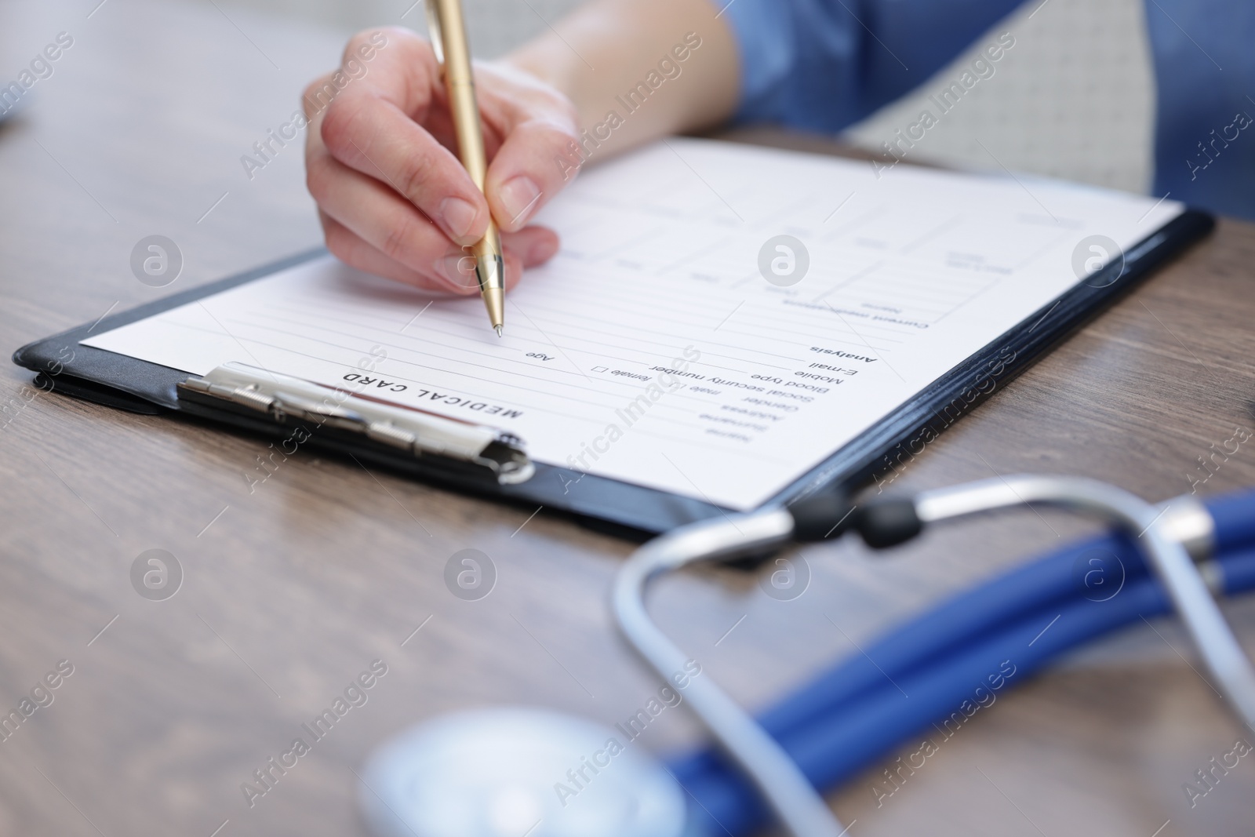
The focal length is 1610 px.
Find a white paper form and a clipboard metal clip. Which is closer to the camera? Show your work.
White paper form: at (685, 313), depth ≈ 51.5 cm
Clipboard metal clip: at (364, 418), depth ≈ 43.6 cm
Compare the depths: 43.6 < 51.5
Closer: clipboard metal clip
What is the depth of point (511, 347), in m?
0.497
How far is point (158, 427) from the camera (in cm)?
45.7
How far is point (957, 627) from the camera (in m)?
0.351
